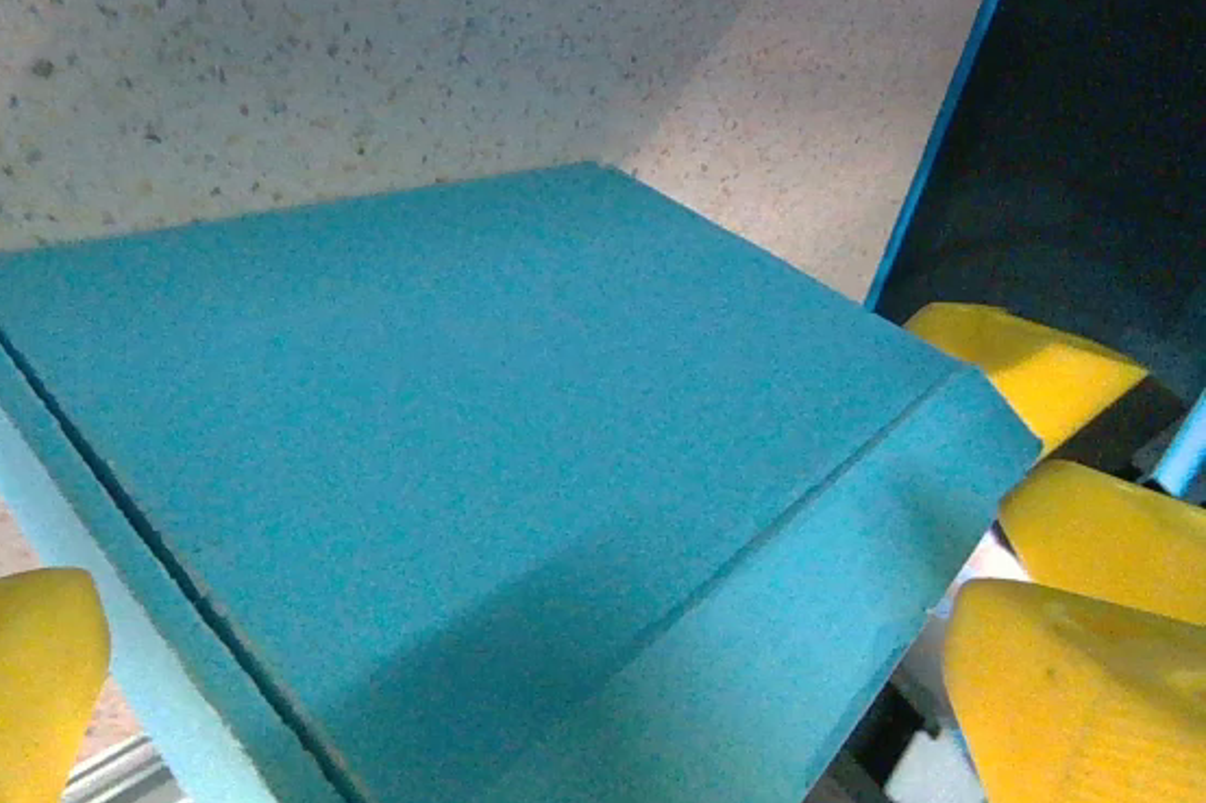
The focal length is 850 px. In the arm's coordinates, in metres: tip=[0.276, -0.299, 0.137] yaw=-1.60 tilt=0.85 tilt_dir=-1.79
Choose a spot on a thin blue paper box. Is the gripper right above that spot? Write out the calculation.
Thin blue paper box: at (497, 503)
Where the gripper would land: (64, 254)
Gap right in the image ≈ 0.024 m
Gap up in the image ≈ -0.020 m
Image right, in the arm's axes = (cos(yaw), sin(yaw)) = (cos(-1.60), sin(-1.60)) = (-0.029, -1.000)
Image up, in the arm's axes = (-sin(yaw), cos(yaw)) = (1.000, -0.029)
Move = gap right * image right + gap up * image up = 0.024 * (-0.029, -1.000) + (-0.020) * (1.000, -0.029) = (-0.021, -0.023) m
New position = tip + move = (0.276, -0.299) + (-0.021, -0.023) = (0.255, -0.322) m
Distance to move = sqrt((-0.021)^2 + (-0.023)^2) = 0.031 m
Lined up (within 0.02 m)? 0.031 >= 0.02, so no
